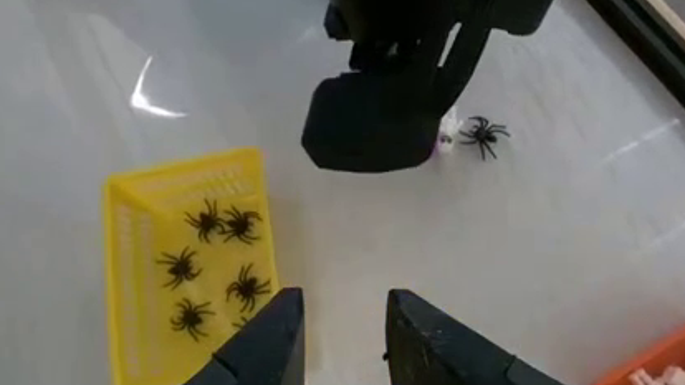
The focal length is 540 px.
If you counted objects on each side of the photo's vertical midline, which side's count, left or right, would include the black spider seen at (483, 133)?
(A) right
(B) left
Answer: (A) right
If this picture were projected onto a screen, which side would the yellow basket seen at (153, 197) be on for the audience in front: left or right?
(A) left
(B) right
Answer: (A) left
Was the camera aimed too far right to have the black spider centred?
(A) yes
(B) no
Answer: (B) no
